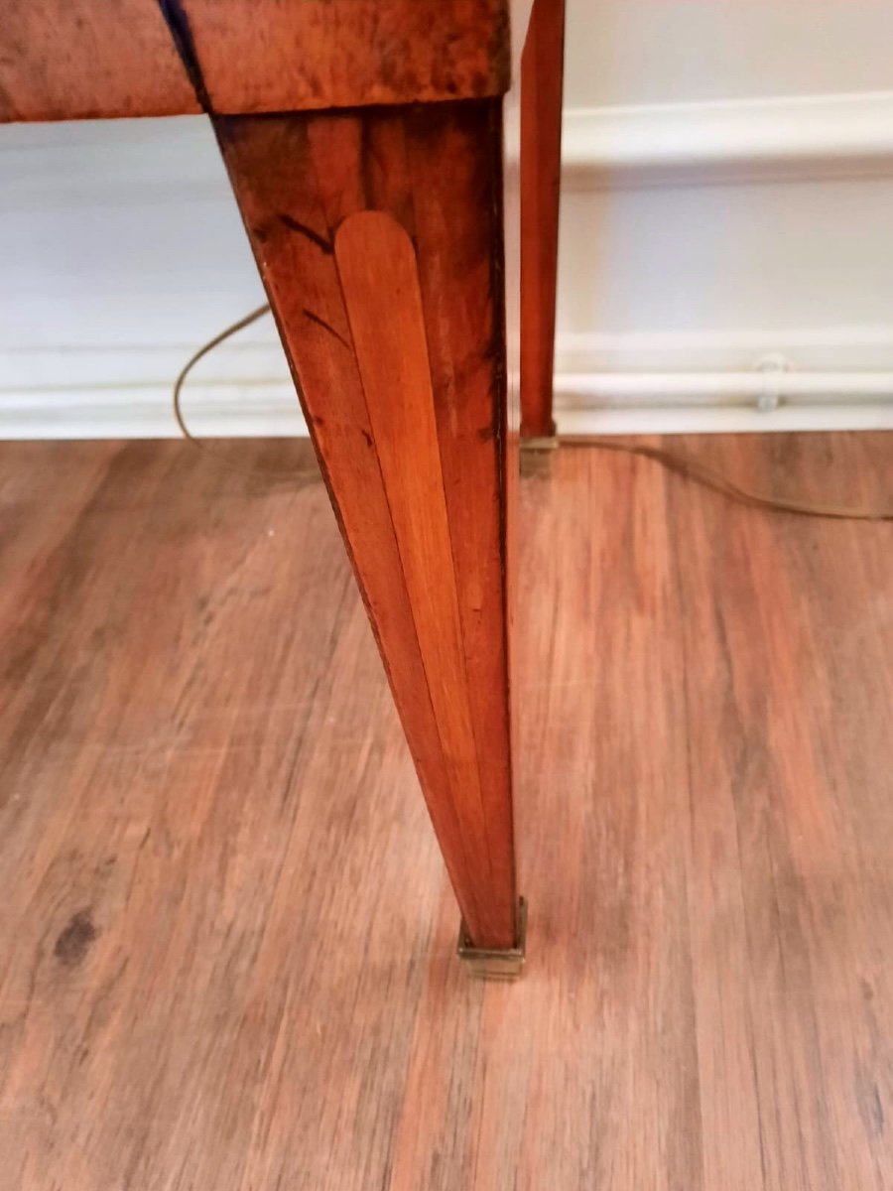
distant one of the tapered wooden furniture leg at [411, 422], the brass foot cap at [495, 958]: The brass foot cap
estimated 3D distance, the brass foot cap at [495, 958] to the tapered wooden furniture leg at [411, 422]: 476 mm
